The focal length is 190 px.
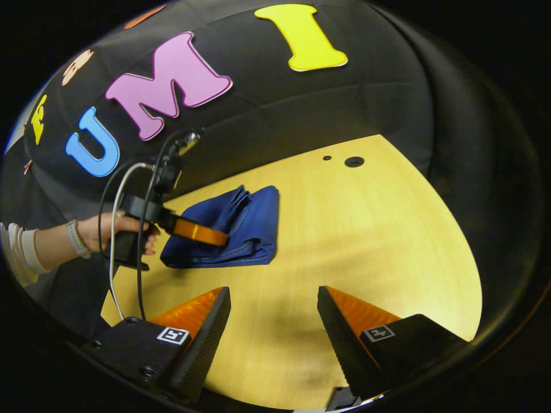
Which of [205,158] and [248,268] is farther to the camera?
[205,158]

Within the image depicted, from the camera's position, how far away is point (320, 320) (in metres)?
0.215

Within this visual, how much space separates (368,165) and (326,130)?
192mm

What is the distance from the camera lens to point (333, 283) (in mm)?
252

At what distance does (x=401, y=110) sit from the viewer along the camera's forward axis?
0.406 metres

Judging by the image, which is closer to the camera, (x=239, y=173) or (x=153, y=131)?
(x=153, y=131)

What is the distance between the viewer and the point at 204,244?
40.1 cm

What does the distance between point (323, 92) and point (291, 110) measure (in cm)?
11.2

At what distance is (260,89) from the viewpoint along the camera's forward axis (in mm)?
396

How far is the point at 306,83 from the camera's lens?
0.380 metres

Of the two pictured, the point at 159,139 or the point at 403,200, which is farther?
the point at 159,139

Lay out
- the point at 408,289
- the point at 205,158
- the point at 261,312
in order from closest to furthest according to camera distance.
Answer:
1. the point at 408,289
2. the point at 261,312
3. the point at 205,158

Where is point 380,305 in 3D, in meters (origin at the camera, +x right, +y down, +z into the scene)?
(0.148, 0.154, 0.189)

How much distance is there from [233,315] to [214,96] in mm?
590

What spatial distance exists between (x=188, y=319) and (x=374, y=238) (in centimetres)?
29.0

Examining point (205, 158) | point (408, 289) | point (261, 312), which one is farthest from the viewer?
point (205, 158)

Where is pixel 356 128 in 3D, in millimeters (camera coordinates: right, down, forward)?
(256, -277, 489)

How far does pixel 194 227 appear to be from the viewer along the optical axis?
1.005 ft

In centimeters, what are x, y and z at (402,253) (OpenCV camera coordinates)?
(19.8, 8.1, 22.8)

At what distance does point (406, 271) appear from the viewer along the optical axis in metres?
0.204

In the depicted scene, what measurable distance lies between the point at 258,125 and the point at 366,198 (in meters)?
0.374

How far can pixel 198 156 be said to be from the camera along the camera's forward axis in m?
0.575

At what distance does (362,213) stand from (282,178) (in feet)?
0.907
